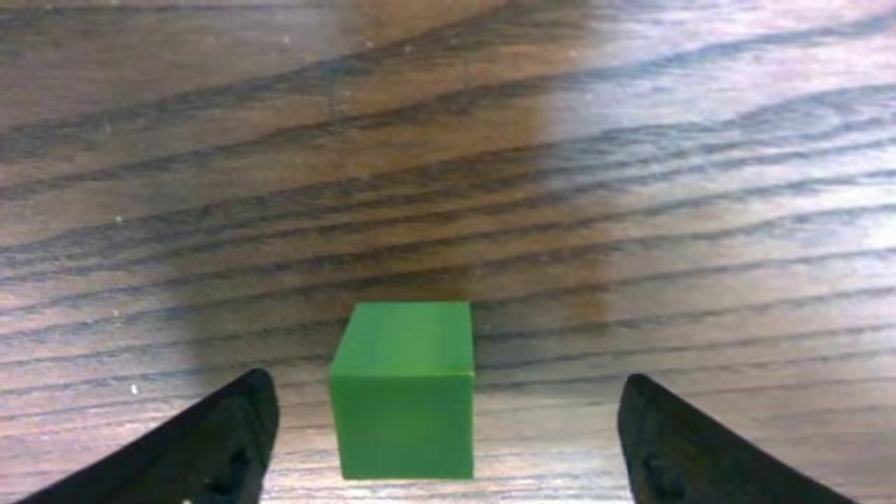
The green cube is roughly 2.5cm across.
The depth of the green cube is 8.4cm.
